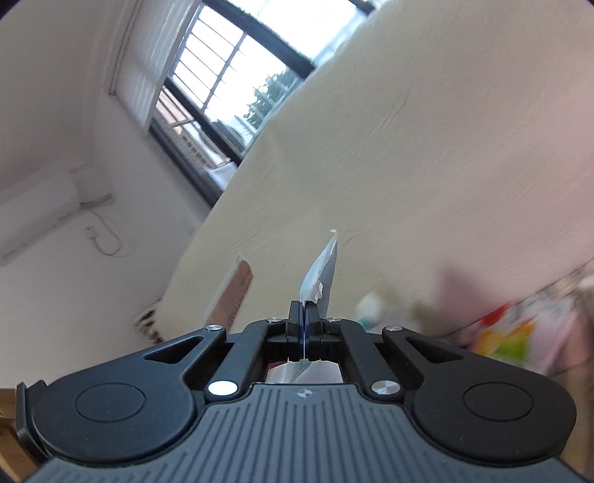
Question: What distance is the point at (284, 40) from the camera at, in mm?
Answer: It's roughly 853 millimeters from the lens.

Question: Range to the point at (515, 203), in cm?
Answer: 27.2 centimeters, roughly.

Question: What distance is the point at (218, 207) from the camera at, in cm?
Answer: 70.4 centimeters from the camera.

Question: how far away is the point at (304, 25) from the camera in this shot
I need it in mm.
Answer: The depth is 779 millimeters.

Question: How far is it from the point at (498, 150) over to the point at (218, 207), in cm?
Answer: roughly 63.7 centimeters

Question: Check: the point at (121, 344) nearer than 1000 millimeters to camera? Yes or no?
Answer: No.

